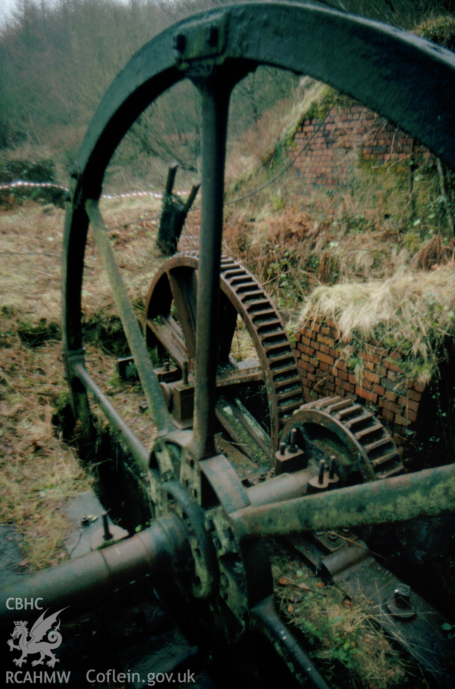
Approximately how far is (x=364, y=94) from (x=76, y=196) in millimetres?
1742

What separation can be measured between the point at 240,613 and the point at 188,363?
2995mm

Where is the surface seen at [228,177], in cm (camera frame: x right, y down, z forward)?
(2, -427, 1062)

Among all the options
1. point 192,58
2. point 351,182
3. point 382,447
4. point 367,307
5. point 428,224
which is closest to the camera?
point 192,58

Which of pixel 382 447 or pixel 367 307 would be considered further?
pixel 367 307

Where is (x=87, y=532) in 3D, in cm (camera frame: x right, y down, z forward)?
(-95, 127, 279)

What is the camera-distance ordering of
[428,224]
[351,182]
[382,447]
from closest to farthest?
1. [382,447]
2. [428,224]
3. [351,182]

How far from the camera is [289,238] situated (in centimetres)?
716

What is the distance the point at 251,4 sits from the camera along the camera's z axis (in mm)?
1028

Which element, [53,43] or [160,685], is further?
[53,43]

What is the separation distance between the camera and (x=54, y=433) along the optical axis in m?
3.93

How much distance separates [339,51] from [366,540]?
311 centimetres

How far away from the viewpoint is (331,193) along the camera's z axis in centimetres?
752

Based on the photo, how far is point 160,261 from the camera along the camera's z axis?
8.10m

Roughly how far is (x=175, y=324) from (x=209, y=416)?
3633 millimetres

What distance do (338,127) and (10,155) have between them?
504 inches

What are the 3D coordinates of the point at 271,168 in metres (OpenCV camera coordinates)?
(0.97, -3.89, 9.19)

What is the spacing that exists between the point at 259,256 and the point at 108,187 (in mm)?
11404

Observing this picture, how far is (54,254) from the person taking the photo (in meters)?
7.76

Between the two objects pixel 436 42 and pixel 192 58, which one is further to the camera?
pixel 436 42

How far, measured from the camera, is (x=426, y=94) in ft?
2.43

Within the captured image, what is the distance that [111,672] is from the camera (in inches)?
78.8

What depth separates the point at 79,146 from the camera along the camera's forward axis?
687 inches
